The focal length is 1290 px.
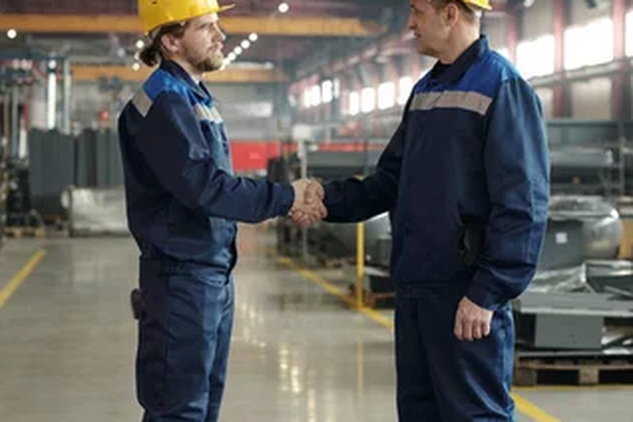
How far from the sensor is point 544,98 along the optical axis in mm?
29420

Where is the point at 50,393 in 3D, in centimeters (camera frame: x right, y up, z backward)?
(-166, -114, -804)

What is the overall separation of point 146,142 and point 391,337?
669 centimetres

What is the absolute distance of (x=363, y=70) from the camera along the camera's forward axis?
45.6m

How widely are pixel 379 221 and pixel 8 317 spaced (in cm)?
418

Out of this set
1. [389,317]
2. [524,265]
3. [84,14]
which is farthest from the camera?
[84,14]

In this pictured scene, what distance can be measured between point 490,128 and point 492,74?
0.64 feet

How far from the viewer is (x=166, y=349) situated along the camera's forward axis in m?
4.08

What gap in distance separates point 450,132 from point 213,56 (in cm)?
85

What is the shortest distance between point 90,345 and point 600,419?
450 centimetres

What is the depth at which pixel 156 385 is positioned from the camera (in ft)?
13.5

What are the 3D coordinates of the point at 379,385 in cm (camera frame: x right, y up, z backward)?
(41, -113, -831)

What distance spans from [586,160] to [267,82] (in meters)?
38.1

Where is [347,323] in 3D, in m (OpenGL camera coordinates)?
(0.28, -1.01, -11.54)

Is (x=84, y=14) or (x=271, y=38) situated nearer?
(x=84, y=14)

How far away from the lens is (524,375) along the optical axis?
8.30 m

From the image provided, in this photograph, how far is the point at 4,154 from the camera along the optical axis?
82.0ft

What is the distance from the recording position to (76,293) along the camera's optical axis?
1411cm

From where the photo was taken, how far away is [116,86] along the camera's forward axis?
39513 mm

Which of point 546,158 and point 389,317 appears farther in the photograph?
point 389,317

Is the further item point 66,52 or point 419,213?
point 66,52

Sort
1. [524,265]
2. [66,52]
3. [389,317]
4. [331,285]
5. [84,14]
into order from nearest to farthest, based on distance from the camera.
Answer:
[524,265] → [389,317] → [331,285] → [66,52] → [84,14]

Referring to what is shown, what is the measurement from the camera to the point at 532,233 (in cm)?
400
